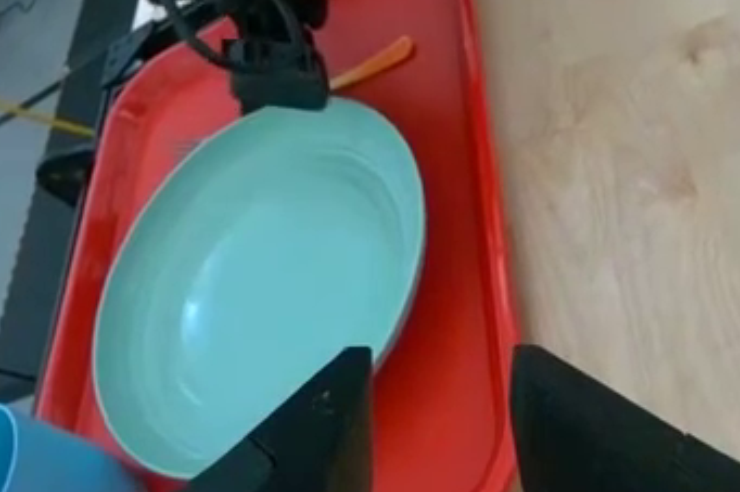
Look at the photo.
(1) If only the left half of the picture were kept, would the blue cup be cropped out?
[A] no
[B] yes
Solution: A
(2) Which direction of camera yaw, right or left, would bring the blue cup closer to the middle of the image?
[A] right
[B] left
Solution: B
